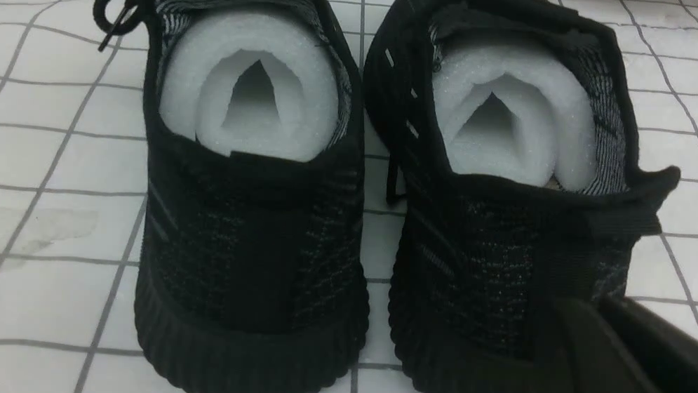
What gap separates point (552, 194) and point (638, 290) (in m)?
0.138

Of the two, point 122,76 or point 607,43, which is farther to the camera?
point 122,76

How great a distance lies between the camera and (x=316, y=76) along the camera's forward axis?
25.3 cm

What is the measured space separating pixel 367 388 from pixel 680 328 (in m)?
0.136

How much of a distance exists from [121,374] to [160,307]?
0.040 meters

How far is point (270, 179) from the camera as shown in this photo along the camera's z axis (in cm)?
16.4

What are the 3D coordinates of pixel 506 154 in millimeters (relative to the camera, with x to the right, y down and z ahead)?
(69, -19, 279)

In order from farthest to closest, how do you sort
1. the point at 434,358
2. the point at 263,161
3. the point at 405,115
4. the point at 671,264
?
the point at 671,264
the point at 405,115
the point at 434,358
the point at 263,161

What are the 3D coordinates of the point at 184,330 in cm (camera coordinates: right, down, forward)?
(-5.2, 4.3, 20.2)

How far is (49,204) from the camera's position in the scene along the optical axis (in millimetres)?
285

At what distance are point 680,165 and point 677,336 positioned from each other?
27.4cm

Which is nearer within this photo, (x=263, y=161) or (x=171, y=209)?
(x=263, y=161)

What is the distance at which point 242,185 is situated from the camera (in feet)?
0.546

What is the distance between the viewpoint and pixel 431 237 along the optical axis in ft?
0.687

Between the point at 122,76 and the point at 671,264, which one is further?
the point at 122,76

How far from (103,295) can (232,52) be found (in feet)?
0.358

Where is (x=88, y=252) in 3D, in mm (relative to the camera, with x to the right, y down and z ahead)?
(-110, 23, 267)

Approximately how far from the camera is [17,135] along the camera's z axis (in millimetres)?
316

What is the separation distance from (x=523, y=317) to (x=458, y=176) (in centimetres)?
4.7

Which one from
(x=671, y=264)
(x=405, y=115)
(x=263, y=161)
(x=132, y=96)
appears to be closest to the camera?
(x=263, y=161)

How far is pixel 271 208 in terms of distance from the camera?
0.171 m

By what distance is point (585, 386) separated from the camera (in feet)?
0.304

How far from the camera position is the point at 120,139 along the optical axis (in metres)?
0.320
